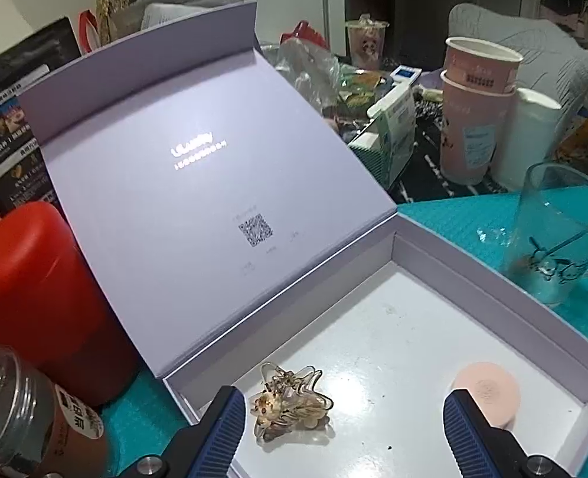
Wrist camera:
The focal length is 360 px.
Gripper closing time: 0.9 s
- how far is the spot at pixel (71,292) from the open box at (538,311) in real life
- 323 mm
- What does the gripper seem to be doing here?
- Picking up or placing small items in a box
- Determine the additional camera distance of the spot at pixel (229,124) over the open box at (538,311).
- 76 mm
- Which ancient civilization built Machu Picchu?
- Machu Picchu was built by the Inca, in the 15th century.
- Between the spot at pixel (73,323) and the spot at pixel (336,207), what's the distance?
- 210 mm
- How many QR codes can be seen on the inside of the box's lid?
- One
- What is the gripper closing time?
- 0.9 s
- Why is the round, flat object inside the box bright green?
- It isn't green; the round, flat object is pale pink.
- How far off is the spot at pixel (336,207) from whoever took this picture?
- 277 mm
